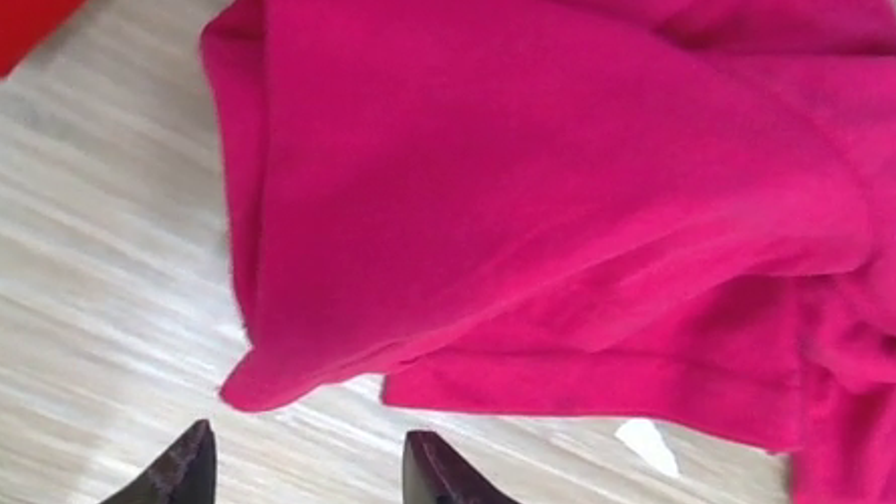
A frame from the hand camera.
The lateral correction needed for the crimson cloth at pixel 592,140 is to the right.
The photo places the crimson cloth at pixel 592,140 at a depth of 18.7 cm.
